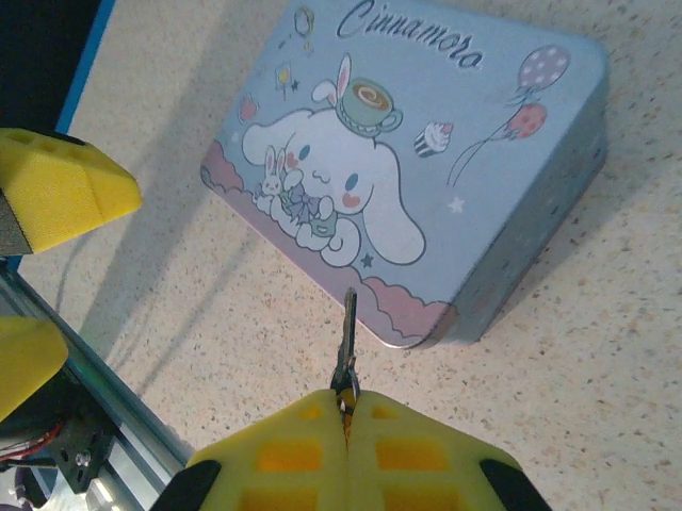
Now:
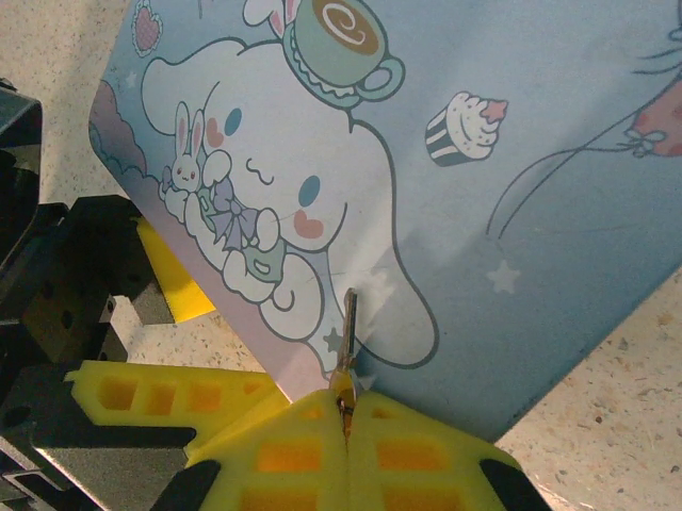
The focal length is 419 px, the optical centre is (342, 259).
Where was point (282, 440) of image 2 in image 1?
on the gripper
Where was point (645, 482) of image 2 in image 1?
[571, 393]
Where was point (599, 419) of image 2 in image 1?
[543, 352]
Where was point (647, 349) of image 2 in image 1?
[572, 302]
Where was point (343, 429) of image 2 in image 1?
on the gripper
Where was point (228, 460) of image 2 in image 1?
on the gripper
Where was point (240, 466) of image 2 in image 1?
on the gripper
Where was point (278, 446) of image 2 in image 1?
on the gripper
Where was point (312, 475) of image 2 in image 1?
on the gripper
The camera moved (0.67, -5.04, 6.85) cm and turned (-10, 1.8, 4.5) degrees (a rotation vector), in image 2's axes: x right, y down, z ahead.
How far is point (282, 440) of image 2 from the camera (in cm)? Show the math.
Match in image 1: it moves with the camera, so can't triangulate
Estimated depth ≈ 7.1 cm
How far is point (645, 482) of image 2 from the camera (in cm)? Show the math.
Match in image 1: (571, 393)
Lens distortion: small
With the camera's turn undone = (571, 393) rotated by (10, -1.8, -4.5) degrees = (553, 298)
Parallax in y = 298 − 482 = -184 px
Pixels from centre = 298 − 259 = 39 px
Depth = (focal length × move down − pixels from centre × move ahead) ÷ parallax = (419 × (-5.04) − 39 × 6.85) ÷ (-184) = (-2111.76 − 267.15) ÷ (-184) = -2378.91 ÷ (-184) = 12.9 cm
